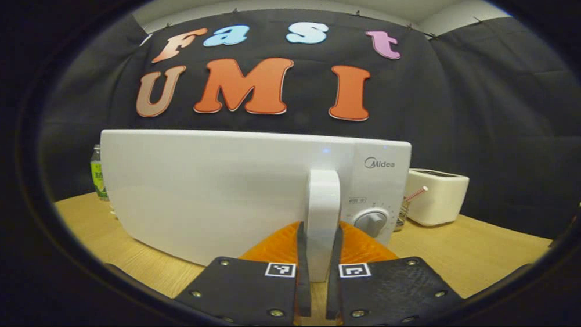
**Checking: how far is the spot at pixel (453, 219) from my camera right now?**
12.4 in or so.

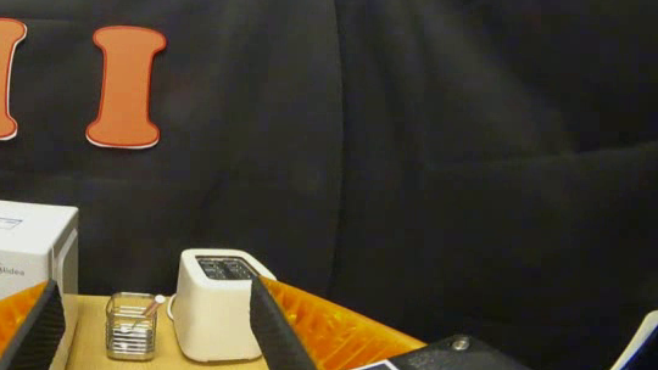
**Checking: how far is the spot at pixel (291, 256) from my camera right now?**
35.8 in or so.

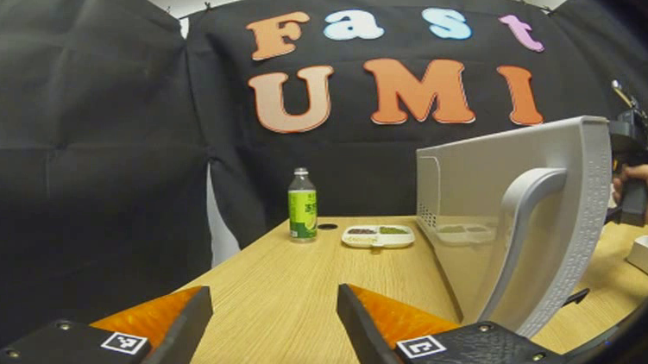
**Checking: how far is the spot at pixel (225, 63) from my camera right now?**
40.3 in or so.

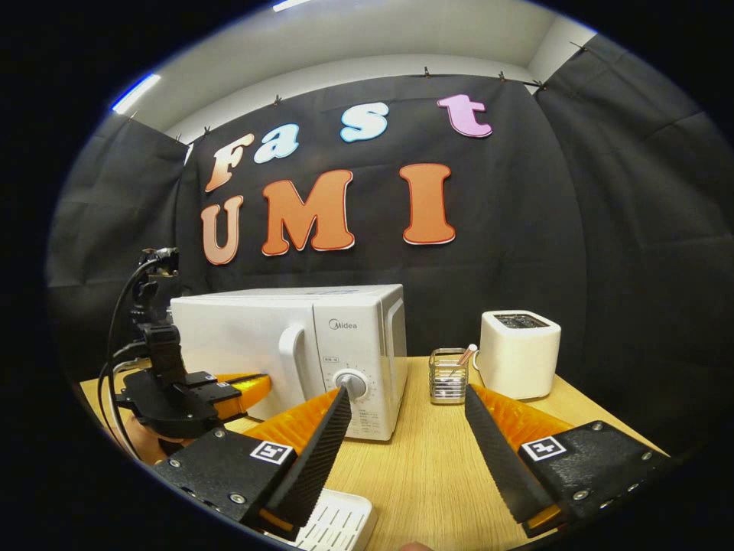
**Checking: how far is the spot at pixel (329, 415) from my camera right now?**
4.5 in or so.

